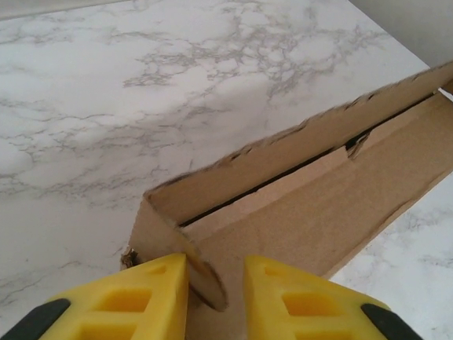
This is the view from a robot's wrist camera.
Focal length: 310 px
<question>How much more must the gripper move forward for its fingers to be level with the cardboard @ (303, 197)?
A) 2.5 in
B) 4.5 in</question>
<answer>A</answer>
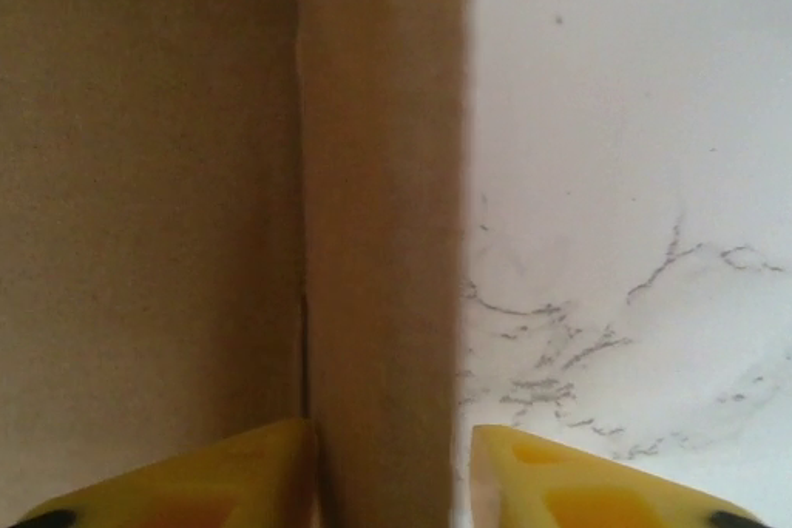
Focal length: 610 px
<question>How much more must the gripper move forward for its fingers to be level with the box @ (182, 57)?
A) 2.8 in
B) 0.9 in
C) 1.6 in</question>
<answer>B</answer>
